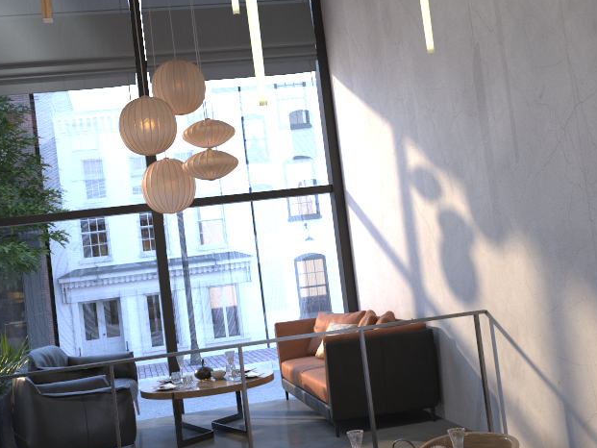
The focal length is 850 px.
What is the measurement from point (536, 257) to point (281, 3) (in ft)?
15.8

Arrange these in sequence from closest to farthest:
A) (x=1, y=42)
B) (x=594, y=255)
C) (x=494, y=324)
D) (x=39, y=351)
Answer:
(x=594, y=255) < (x=494, y=324) < (x=39, y=351) < (x=1, y=42)

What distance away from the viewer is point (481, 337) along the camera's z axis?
5436 millimetres

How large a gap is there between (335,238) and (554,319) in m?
4.24

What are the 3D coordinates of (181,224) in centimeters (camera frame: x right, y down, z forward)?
(-116, 0, 844)

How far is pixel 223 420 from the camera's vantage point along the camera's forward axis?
7.32 metres

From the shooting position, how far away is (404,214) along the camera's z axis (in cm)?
683

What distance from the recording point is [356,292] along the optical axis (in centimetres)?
853

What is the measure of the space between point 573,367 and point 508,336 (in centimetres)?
75

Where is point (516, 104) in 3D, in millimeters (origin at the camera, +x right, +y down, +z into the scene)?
(1213, -666, 4736)

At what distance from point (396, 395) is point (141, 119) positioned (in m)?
2.88

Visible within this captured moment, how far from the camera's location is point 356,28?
297 inches

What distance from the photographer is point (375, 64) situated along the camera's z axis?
7129mm

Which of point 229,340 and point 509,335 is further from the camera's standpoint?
point 229,340

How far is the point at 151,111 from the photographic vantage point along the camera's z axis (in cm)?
670

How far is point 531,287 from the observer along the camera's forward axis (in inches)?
190

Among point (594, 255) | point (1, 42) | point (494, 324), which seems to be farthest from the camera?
point (1, 42)

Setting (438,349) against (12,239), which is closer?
(438,349)

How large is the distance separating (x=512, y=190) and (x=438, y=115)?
45.4 inches

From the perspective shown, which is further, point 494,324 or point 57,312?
point 57,312

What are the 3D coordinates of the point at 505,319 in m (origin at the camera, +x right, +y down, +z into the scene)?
(1.26, 0.58, 5.20)

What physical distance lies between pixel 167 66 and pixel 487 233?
3253mm

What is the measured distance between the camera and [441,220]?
6040 millimetres
